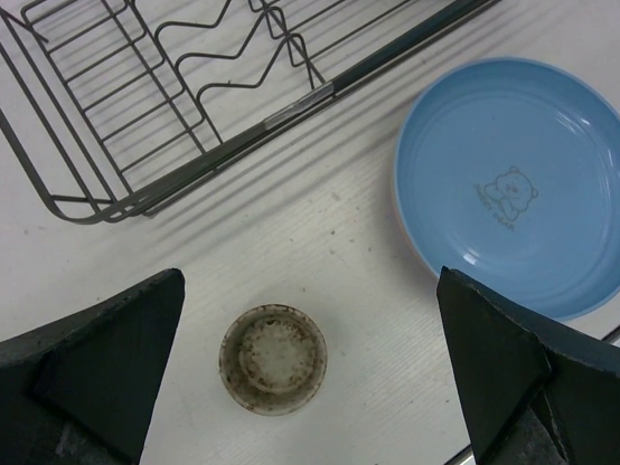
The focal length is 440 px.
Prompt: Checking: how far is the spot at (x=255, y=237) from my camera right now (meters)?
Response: 0.346 meters

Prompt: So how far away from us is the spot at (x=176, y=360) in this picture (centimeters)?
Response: 33.1 centimeters

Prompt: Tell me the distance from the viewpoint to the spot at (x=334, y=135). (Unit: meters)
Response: 0.359 meters

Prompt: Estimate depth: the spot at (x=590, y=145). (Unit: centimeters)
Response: 33.2 centimeters

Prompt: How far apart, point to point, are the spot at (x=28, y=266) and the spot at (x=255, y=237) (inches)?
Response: 7.0 inches

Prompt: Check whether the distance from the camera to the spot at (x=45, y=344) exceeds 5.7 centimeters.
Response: yes

